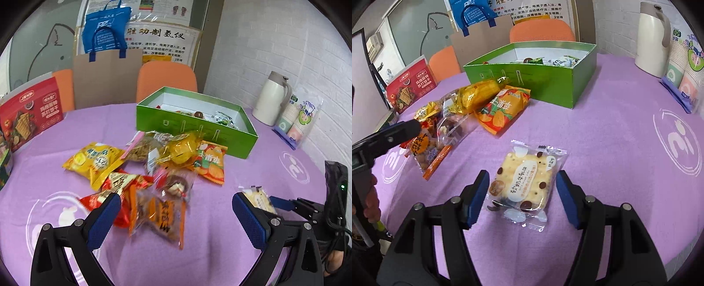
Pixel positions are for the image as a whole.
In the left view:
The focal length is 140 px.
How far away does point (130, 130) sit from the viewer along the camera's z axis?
32.0 centimetres

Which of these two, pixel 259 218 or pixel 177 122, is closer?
pixel 259 218

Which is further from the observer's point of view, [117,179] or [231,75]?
[231,75]

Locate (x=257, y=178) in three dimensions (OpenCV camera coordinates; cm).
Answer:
(17.8, 5.3, 25.8)

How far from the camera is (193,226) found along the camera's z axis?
169mm

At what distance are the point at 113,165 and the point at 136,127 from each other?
143mm

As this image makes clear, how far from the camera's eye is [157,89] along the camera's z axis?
0.667 meters

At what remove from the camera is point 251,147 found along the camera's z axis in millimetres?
277

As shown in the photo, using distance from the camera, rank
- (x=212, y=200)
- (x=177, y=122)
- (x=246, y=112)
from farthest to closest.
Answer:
(x=246, y=112)
(x=177, y=122)
(x=212, y=200)

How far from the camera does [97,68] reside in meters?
0.546

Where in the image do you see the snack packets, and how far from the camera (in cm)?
[153, 211], 13.7 cm

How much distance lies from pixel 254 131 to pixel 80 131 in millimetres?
432

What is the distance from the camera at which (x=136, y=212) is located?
137 millimetres

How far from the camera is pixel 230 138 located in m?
0.276

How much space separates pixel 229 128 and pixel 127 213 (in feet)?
0.783

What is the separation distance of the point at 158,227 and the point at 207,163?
0.515 feet

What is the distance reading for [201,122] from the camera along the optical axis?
0.268 metres

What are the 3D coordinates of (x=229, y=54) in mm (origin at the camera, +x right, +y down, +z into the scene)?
(381, -726, 733)

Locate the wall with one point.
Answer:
(275, 44)
